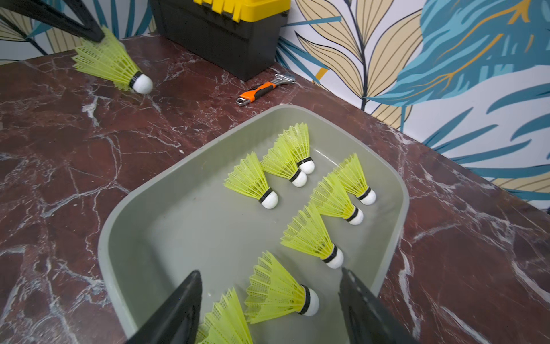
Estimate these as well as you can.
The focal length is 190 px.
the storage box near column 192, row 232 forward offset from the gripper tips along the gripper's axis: 134 millimeters.
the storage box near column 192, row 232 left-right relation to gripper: Left.
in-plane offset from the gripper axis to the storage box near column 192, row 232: Left 106 millimeters, then down 98 millimeters.
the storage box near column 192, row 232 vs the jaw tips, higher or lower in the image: Higher.
